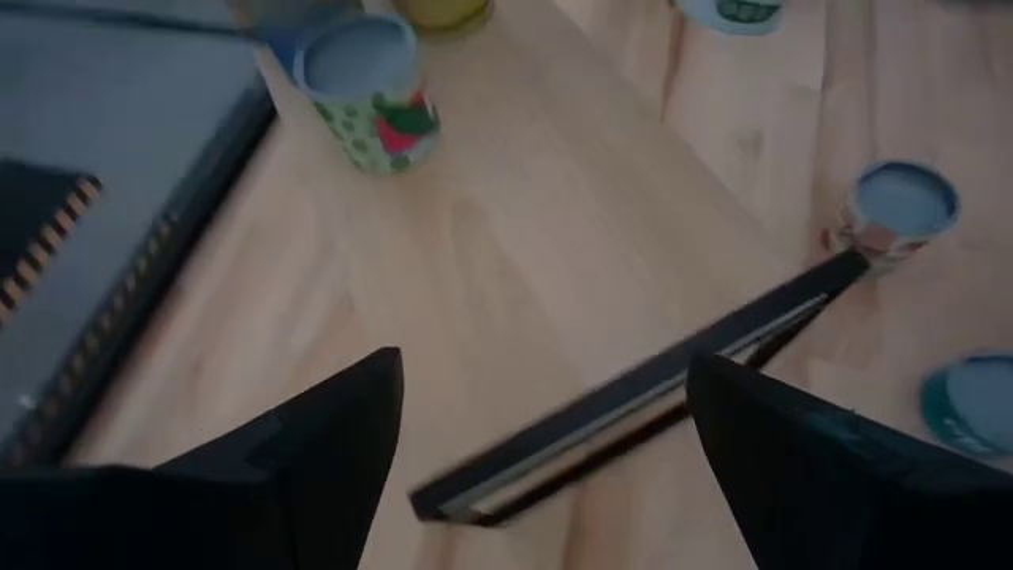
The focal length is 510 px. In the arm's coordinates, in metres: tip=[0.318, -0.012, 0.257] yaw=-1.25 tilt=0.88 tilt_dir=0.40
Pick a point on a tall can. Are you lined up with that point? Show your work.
Tall can: at (356, 57)
Going straight down, the gripper lands at: (570, 519)
Gap right in the image: about -0.094 m
Gap up in the image: about 0.198 m
Image right, in the arm's axes = (cos(yaw), sin(yaw)) = (cos(-1.25), sin(-1.25)) = (0.315, -0.949)
Image up, in the arm's axes = (-sin(yaw), cos(yaw)) = (0.949, 0.315)
Move = gap right * image right + gap up * image up = -0.094 * (0.315, -0.949) + 0.198 * (0.949, 0.315) = (0.158, 0.152) m
New position = tip + move = (0.318, -0.012) + (0.158, 0.152) = (0.476, 0.140) m
Length of the move = sqrt(0.158^2 + 0.152^2) = 0.219 m
Lined up (within 0.02 m)? 0.219 >= 0.02, so no
